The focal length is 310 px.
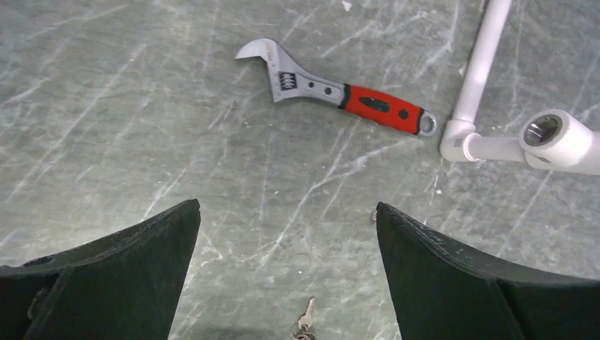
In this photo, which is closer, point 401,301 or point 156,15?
point 401,301

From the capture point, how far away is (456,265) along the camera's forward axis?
7.5 centimetres

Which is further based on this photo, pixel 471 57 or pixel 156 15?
pixel 471 57

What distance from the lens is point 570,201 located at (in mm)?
465

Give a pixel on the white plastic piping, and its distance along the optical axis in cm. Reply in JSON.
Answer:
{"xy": [481, 64], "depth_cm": 38.0}

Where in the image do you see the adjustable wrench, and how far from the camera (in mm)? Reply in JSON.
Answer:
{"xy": [332, 91], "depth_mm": 345}

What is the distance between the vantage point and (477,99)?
1.243 feet

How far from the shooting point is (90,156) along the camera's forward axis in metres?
0.298

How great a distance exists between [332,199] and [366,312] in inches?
6.05

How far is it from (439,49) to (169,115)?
13.28 inches

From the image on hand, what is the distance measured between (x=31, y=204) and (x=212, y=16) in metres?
0.256

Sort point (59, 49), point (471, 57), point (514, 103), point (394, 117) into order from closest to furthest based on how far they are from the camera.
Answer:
point (59, 49) → point (394, 117) → point (471, 57) → point (514, 103)

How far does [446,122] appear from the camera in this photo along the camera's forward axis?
39.9cm

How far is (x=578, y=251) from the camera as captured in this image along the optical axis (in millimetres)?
475

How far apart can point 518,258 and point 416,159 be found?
0.756 ft

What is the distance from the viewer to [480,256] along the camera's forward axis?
3.33 inches

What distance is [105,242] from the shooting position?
0.307ft

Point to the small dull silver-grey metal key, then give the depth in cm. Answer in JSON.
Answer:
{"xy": [304, 326], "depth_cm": 36.5}

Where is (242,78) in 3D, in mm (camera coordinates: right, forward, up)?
(-61, 330, 100)

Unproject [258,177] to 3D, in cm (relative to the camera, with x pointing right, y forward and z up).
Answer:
(-4.5, 34.1, -0.6)
